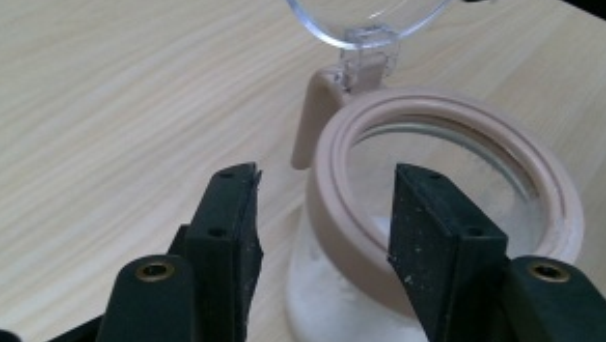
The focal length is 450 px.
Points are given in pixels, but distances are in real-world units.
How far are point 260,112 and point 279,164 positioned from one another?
42 millimetres

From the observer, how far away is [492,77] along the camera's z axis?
32.7 centimetres

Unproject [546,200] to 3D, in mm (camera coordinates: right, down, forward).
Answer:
(72, 9, 134)

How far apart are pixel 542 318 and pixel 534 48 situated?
35.0 cm

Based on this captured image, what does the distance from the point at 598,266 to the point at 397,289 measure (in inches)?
7.17

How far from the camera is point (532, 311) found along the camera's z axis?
0.063 metres

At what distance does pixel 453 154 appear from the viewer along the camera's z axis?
0.528ft

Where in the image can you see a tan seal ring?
[478,129]

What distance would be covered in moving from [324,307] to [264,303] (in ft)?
0.162

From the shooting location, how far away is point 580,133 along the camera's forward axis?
29.9cm

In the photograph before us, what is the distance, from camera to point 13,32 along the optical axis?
0.293 metres

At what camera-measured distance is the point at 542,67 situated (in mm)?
343

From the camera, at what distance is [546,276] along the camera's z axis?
0.073 m

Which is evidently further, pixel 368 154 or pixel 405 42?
pixel 405 42

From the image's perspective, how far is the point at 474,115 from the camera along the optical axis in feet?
0.507

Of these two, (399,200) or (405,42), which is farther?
(405,42)

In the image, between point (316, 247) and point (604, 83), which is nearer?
point (316, 247)

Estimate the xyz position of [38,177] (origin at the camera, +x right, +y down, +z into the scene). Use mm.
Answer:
(-133, 3, 224)
